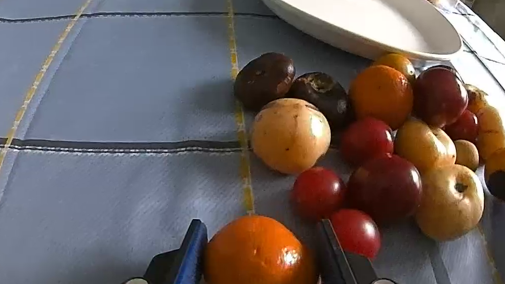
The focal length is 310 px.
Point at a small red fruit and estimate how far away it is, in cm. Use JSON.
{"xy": [368, 138], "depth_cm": 17.4}
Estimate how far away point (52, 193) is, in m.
0.14
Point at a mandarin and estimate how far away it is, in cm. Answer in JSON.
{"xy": [261, 278], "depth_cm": 9.0}
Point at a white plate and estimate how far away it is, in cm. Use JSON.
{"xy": [342, 3], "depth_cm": 34.6}
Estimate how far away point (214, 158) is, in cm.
17.7
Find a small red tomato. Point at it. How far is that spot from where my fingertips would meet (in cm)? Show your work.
Where the fingertips would meet: pixel (261, 229), depth ≈ 13.1 cm
Small red tomato: pixel (317, 193), depth ≈ 15.0 cm
Forward = object depth − fingertip depth = 15.0 − 13.1 = 1.9 cm
Right of the fingertips ≈ 2.8 cm
Down from the fingertips ≈ -1.3 cm
Total distance = √(forward² + right² + down²) = √(1.9² + 2.8² + (-1.3)²) = 3.6 cm
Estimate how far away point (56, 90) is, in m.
0.19
